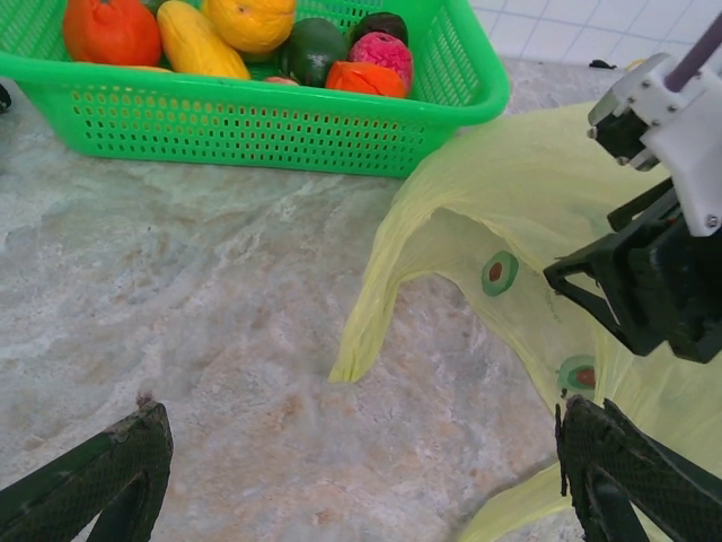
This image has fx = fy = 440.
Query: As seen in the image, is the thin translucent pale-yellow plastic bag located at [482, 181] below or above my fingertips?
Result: above
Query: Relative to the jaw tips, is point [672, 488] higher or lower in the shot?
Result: lower
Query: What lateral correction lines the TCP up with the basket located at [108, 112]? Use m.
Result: 0.168 m to the left
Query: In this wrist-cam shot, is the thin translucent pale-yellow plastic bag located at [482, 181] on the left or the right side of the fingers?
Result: right
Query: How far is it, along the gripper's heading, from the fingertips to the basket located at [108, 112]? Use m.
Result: 0.235 m
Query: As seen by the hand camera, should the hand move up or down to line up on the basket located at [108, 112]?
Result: up
